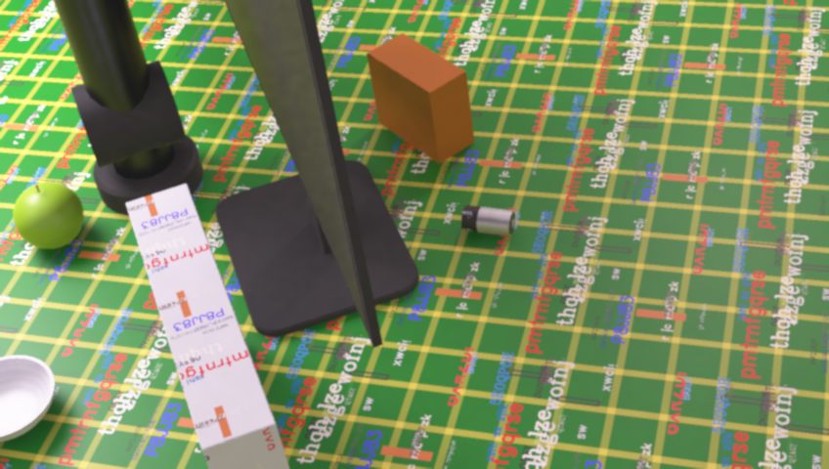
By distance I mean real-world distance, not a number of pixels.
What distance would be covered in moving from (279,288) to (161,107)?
0.231 metres

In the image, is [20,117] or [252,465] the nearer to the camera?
[252,465]

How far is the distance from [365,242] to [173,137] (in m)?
0.237

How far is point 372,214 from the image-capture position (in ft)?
4.489

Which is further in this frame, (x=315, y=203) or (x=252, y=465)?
(x=315, y=203)

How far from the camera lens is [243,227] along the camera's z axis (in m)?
1.378

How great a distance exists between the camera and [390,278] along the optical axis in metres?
1.296

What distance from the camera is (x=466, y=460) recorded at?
3.729 ft

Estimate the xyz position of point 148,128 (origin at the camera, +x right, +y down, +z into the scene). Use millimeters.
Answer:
(-276, -110, 1367)

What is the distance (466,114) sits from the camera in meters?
1.418

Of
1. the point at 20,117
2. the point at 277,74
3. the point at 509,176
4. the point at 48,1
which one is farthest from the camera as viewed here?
the point at 48,1

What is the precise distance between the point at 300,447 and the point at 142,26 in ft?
2.446

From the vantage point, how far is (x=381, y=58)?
1419 mm

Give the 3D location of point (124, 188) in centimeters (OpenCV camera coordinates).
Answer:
(-30.9, -5.0, 141.0)

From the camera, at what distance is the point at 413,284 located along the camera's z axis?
4.227 feet

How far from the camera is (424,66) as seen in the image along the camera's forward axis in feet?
4.587

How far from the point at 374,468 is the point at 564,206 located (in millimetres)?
367
